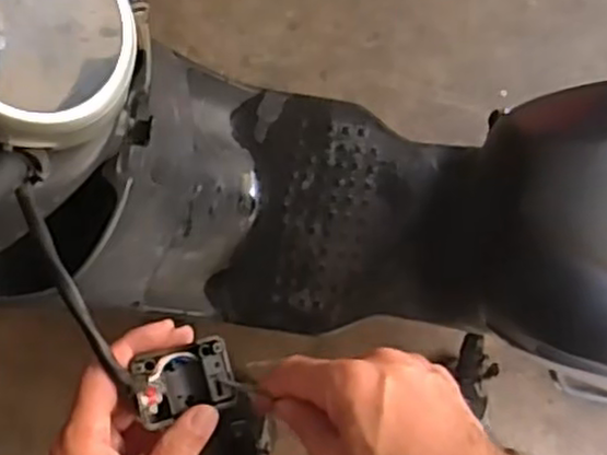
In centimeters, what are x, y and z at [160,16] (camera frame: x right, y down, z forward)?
(-28.9, -42.4, 149.3)

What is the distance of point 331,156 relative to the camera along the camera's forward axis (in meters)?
1.16

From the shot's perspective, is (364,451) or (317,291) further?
(317,291)

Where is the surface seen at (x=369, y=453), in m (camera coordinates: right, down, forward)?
(0.031, 0.107, 0.360)

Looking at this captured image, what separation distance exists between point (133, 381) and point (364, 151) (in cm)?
80.3

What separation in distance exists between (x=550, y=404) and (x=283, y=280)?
62.0cm

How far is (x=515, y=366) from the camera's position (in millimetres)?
1389

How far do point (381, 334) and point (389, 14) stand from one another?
647 millimetres

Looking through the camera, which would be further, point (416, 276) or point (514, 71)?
point (514, 71)

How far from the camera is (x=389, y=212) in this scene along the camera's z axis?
114.7 centimetres

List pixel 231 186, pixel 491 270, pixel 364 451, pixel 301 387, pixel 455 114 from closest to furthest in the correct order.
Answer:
pixel 364 451
pixel 301 387
pixel 491 270
pixel 231 186
pixel 455 114

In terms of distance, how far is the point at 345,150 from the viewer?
116.0 cm

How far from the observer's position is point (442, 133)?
143.9cm

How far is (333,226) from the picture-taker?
1150mm

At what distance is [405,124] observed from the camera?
1.44 metres

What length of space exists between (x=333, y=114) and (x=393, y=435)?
0.85 meters

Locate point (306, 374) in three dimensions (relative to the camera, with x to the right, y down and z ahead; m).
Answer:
(0.002, 0.077, 0.395)

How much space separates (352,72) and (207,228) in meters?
0.56

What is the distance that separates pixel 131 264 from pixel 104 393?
572mm

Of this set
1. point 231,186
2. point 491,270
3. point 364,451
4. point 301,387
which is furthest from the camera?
point 231,186

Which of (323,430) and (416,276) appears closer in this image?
(323,430)

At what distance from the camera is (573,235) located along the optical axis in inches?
26.63

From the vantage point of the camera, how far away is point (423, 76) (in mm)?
1547
